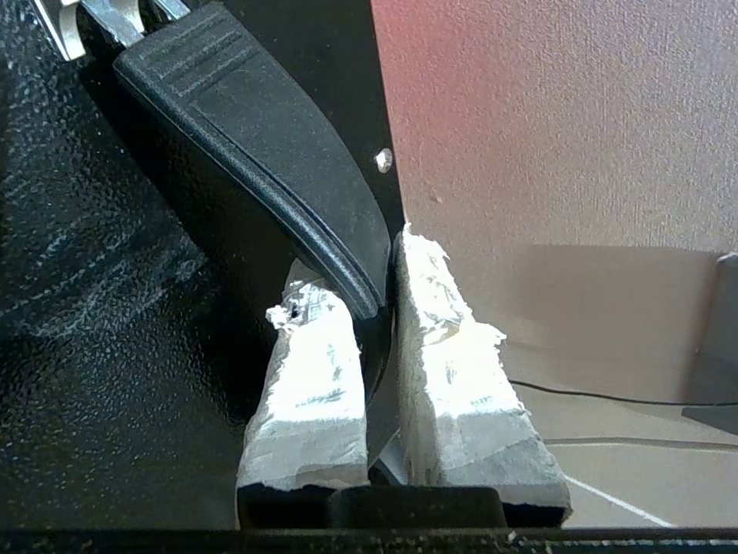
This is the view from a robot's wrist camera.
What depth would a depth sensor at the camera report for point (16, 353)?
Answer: Approx. 3.9 in
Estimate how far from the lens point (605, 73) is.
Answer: Approx. 11.4 in
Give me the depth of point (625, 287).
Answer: Approx. 14.9 in
